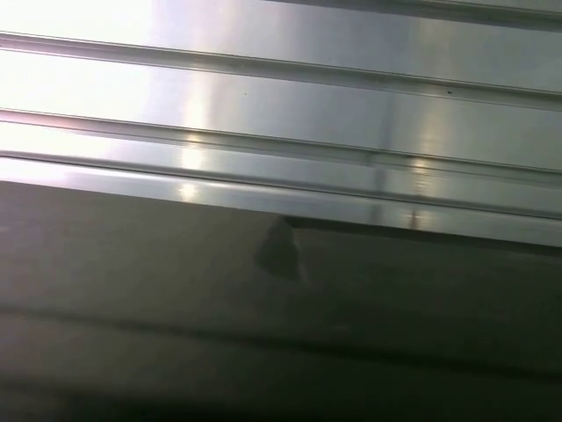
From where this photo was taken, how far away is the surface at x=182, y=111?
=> The depth of the surface at x=182, y=111 is 7.3 inches.
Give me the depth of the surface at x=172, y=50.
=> In camera coordinates, the surface at x=172, y=50 has a depth of 7.2 inches.
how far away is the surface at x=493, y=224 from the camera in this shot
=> The z-distance from the camera to the surface at x=493, y=224 is 8.0 inches.
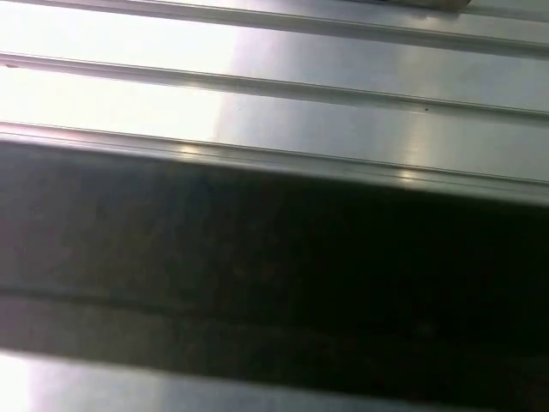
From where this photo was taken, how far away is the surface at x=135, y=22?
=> The depth of the surface at x=135, y=22 is 7.8 inches.
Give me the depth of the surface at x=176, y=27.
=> In camera coordinates, the surface at x=176, y=27 has a depth of 7.8 inches.
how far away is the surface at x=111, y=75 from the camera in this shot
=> The z-distance from the camera to the surface at x=111, y=75 is 7.8 inches.
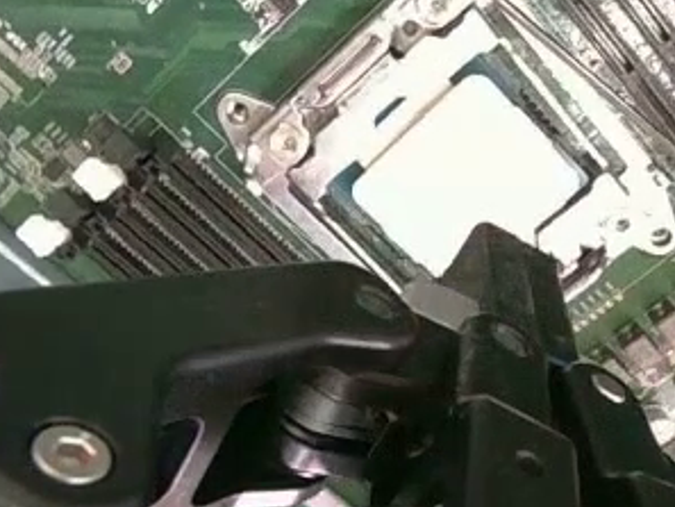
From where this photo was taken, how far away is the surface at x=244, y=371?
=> The depth of the surface at x=244, y=371 is 3.7 inches.
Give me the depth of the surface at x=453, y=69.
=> In camera coordinates, the surface at x=453, y=69 has a depth of 8.1 inches.
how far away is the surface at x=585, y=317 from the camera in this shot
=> The z-distance from the camera to the surface at x=585, y=317 is 9.4 inches.
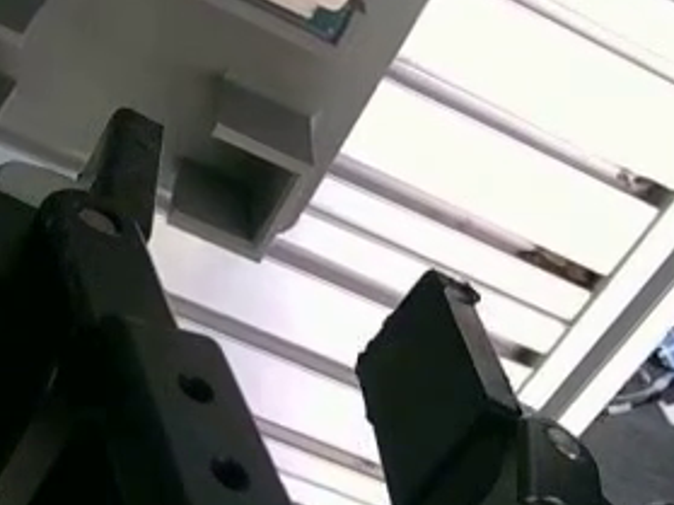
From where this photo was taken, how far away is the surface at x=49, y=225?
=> The depth of the surface at x=49, y=225 is 4.2 inches.
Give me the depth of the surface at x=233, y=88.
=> In camera coordinates, the surface at x=233, y=88 has a depth of 12.3 inches.
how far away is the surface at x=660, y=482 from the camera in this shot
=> The z-distance from the camera to the surface at x=660, y=482 is 61.3 inches.
